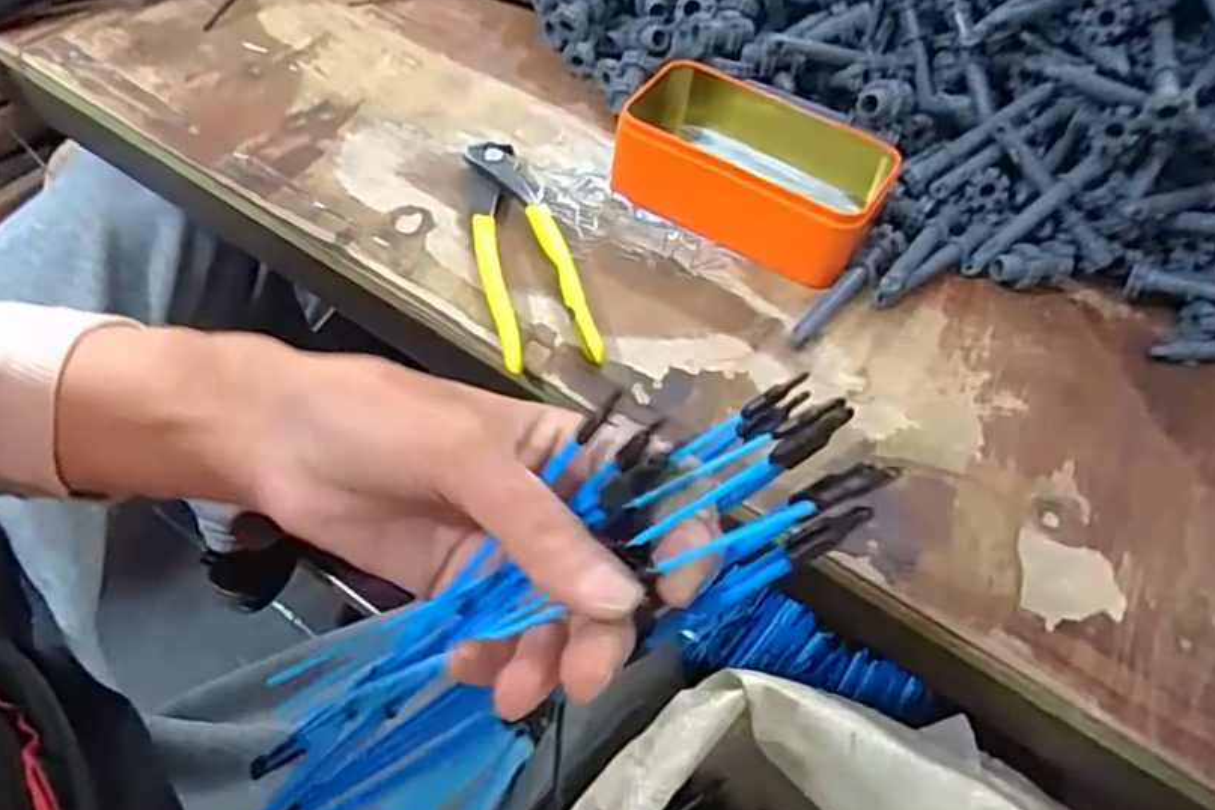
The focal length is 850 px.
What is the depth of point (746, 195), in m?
0.46
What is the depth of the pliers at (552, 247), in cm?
45.0
